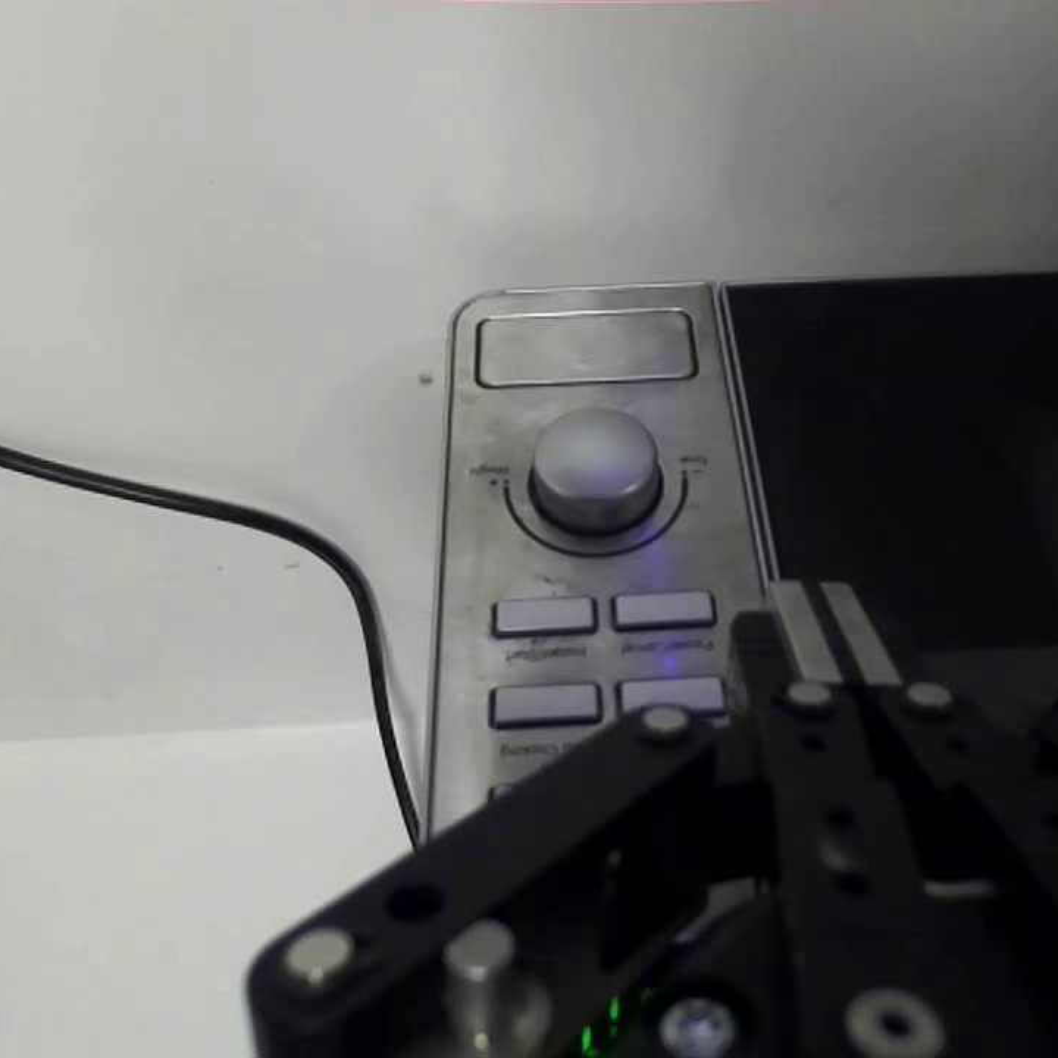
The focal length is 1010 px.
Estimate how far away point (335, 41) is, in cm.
24.5
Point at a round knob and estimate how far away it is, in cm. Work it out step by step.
Pixel: (592, 460)
Opposite edges: (531, 471), (659, 471)
Size in the image = 659 - 531 = 128 px
True size: about 3.0 cm
Distance = focal length * true size / size in the image = 1010 * 3.0 / 128 = 23.7 cm
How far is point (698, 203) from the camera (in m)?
0.289
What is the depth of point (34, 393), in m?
0.332
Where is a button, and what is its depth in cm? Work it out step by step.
Pixel: (547, 703)
Opposite edges: (490, 708), (600, 702)
Size in the image = sqrt((600 - 490)^2 + (708 - 702)^2) = 110 px
True size: about 2.3 cm
Distance = focal length * true size / size in the image = 1010 * 2.3 / 110 = 21.1 cm
